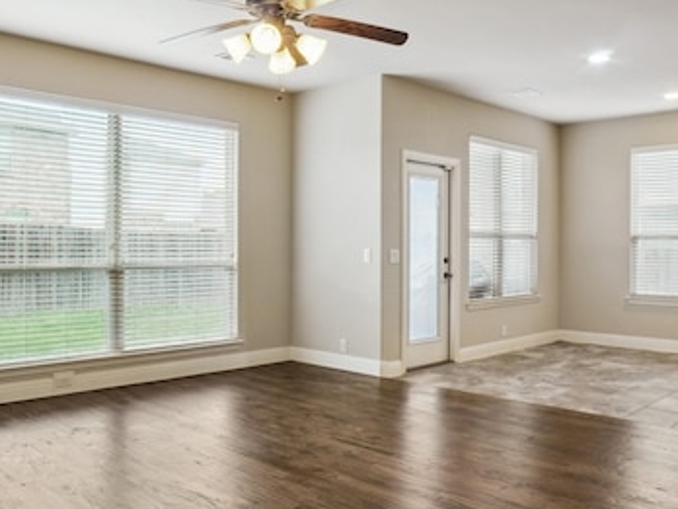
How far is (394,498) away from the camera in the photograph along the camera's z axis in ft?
10.5

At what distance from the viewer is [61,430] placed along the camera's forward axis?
4383mm

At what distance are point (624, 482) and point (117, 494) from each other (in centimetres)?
261

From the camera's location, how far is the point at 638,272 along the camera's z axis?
318 inches

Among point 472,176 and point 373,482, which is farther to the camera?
point 472,176

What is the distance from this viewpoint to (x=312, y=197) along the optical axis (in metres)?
6.85

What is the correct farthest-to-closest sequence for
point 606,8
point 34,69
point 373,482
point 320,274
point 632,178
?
point 632,178 > point 320,274 > point 34,69 > point 606,8 > point 373,482

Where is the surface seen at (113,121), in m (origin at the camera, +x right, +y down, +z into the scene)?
(-1.97, -1.16, 5.79)

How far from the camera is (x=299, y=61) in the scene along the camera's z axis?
3538 millimetres

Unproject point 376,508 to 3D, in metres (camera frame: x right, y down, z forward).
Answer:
(0.18, 1.20, 3.08)

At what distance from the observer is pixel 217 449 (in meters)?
3.95

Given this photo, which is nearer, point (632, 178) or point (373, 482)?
point (373, 482)

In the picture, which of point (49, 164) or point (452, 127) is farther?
point (452, 127)

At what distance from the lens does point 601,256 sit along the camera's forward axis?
8388 mm

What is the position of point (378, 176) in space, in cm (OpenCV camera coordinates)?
(37, -73, 618)

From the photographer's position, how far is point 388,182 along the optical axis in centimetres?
624

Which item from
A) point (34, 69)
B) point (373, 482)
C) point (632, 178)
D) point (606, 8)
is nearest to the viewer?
point (373, 482)

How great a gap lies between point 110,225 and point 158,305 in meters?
0.86

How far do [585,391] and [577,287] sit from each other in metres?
3.18

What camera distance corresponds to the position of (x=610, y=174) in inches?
327

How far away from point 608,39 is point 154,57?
3.72 meters

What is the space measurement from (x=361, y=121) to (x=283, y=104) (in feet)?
3.62

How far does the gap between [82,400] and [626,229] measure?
651 centimetres
